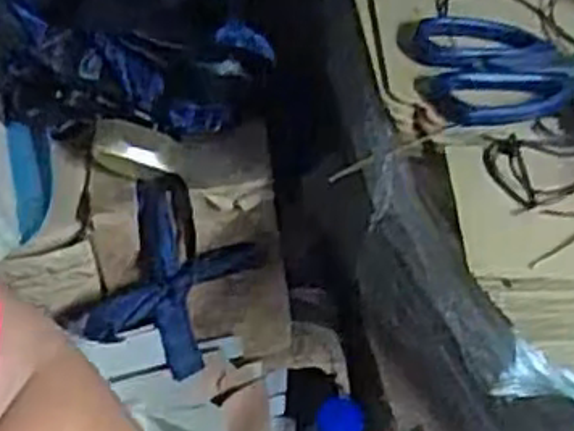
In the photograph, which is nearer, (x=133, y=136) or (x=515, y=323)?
(x=515, y=323)

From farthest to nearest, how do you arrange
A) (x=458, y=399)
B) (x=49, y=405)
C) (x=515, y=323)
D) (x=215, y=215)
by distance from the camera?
(x=458, y=399) → (x=215, y=215) → (x=515, y=323) → (x=49, y=405)

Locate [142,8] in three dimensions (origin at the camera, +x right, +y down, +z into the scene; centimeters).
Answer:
(-8.1, -11.6, 54.7)

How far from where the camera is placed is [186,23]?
1.821 ft

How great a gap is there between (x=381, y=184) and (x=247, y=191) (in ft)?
0.346

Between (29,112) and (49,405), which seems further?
(29,112)

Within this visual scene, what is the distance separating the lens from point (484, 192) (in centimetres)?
44.4

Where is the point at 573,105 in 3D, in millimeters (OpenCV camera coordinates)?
(146, -56, 483)

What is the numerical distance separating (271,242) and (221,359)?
10.7 centimetres

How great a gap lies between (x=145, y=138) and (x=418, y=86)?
17.6 cm

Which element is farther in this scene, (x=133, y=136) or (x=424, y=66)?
(x=133, y=136)

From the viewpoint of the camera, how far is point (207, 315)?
2.076 feet

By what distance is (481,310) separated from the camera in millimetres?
428

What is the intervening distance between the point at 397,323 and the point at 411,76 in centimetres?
20.6

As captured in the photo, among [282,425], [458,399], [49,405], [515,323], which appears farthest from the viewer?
[282,425]

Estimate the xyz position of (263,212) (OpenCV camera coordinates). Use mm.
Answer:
(-14, -2, 568)

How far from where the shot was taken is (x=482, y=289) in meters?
0.416

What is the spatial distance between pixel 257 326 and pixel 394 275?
97mm

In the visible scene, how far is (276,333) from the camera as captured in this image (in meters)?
0.648

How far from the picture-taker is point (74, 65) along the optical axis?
569 mm

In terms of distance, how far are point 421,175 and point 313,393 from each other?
0.254 metres

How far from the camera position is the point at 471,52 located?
510 millimetres

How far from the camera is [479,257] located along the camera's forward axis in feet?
1.378
